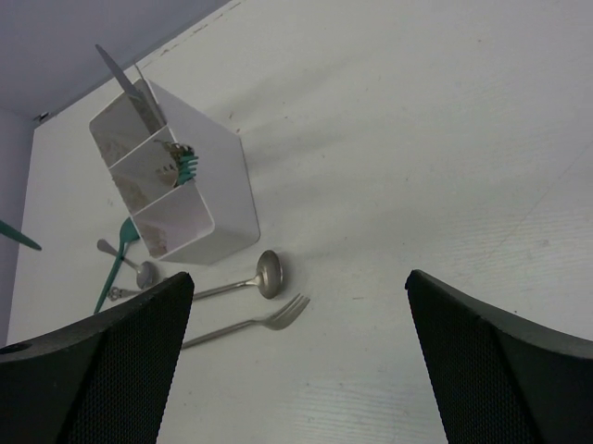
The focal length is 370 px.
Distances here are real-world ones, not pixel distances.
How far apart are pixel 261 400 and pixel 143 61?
1.814ft

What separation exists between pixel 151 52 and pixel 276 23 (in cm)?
26.3

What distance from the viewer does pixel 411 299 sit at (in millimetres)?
144

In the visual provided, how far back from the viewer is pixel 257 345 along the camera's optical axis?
0.375 meters

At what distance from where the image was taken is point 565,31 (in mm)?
281

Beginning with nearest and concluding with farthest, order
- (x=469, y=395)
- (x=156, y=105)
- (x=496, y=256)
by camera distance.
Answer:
(x=469, y=395) → (x=496, y=256) → (x=156, y=105)

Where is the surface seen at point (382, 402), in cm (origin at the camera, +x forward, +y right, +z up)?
(30.0, 6.5, -14.5)

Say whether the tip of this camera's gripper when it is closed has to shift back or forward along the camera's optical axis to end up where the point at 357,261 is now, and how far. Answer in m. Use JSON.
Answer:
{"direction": "forward", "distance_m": 0.186}

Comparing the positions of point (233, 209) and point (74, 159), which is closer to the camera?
point (233, 209)

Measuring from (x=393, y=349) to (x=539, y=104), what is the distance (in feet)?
0.745

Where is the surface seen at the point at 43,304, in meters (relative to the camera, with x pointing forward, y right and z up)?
(0.619, -0.449, -0.133)

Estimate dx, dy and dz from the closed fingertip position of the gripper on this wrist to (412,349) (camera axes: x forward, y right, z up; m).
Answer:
(0.147, 0.090, -0.081)

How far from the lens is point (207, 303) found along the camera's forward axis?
42.2 centimetres

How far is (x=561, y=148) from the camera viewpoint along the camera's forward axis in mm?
268

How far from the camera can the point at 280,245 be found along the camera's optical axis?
38.4 centimetres

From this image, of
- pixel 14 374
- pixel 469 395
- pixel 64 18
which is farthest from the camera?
pixel 64 18

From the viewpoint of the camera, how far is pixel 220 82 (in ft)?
1.588

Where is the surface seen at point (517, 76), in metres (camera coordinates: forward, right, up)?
(0.294, 0.174, 0.124)

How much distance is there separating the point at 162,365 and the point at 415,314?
92mm

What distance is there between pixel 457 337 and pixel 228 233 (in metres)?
0.281

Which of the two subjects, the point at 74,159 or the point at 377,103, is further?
the point at 74,159

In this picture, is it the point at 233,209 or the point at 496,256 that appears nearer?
the point at 496,256

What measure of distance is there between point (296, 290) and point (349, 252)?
67 mm

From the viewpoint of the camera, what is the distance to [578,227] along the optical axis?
25.4 cm

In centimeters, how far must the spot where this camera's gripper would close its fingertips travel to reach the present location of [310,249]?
21.4

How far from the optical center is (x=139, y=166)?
37.3 centimetres

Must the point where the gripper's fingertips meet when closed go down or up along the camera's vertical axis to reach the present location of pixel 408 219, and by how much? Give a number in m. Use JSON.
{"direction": "up", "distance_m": 0.025}
